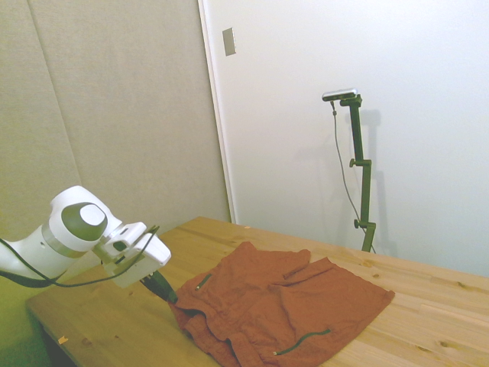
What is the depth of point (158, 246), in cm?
64.7
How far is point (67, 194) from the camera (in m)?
0.621
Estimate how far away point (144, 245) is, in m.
0.630
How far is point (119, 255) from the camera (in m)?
0.661
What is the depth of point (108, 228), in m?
0.646
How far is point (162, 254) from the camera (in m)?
0.642
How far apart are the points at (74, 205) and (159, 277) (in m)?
0.252
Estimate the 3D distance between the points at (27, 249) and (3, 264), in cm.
4.0
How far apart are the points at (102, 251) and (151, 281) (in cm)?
13.1
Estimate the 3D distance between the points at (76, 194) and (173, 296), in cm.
31.9
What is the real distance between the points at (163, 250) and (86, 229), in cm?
16.3
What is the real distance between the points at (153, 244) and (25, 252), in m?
0.226
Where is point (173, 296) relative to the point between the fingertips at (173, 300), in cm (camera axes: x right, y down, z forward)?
0.0, -1.2, -0.8
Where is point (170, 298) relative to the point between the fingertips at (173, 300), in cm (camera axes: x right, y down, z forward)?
-0.5, -1.0, -1.8
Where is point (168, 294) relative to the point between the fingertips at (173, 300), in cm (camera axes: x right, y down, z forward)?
-0.9, -1.9, -1.7
